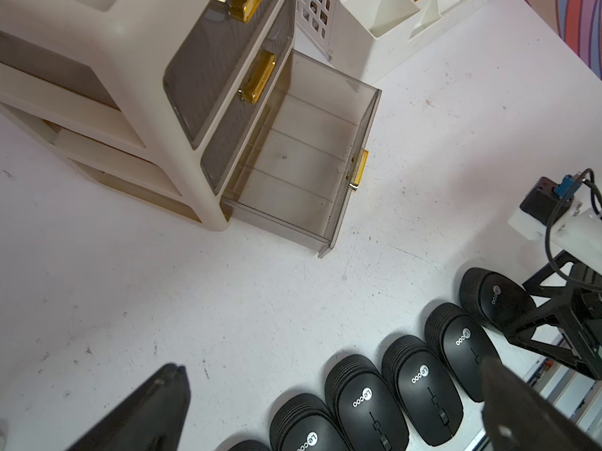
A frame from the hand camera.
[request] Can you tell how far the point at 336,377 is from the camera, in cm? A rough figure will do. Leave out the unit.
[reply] 31
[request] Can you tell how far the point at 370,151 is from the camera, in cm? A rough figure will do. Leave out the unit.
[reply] 40
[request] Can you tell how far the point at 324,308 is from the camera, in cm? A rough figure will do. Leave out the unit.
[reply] 35
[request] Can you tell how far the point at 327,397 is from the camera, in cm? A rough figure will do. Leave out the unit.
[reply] 31
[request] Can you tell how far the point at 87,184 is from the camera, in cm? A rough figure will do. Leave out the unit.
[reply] 36
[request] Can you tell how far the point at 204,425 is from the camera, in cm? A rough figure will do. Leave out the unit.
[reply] 31
